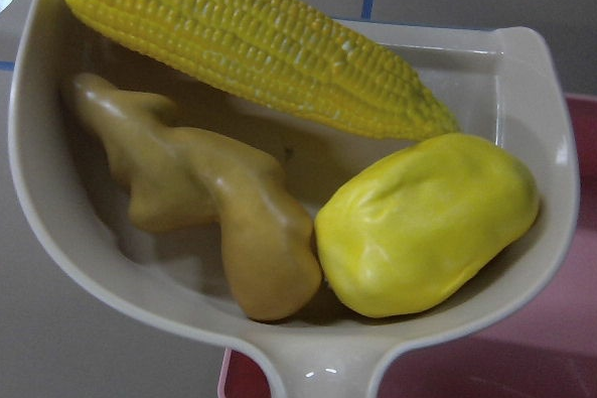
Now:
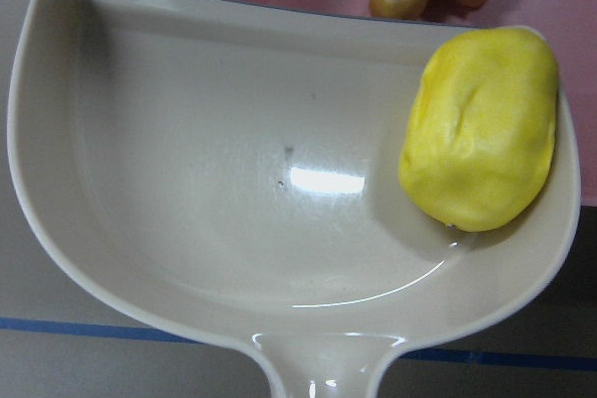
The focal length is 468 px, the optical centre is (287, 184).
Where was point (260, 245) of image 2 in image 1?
out of view
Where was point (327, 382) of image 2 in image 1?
moved
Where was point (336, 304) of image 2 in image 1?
out of view
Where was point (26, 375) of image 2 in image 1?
out of view
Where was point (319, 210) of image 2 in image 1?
out of view
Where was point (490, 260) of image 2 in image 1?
out of view
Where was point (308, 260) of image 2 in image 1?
out of view
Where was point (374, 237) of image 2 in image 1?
out of view
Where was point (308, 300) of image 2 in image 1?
out of view
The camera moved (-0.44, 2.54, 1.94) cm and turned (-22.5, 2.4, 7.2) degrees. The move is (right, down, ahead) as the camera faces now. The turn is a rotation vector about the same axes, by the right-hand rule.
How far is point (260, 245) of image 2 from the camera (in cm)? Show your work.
In image 1: out of view, so can't triangulate
Estimated depth ≈ 21.0 cm
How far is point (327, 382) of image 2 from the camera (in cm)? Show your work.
In image 1: it moved, so can't triangulate
Estimated depth ≈ 14.9 cm
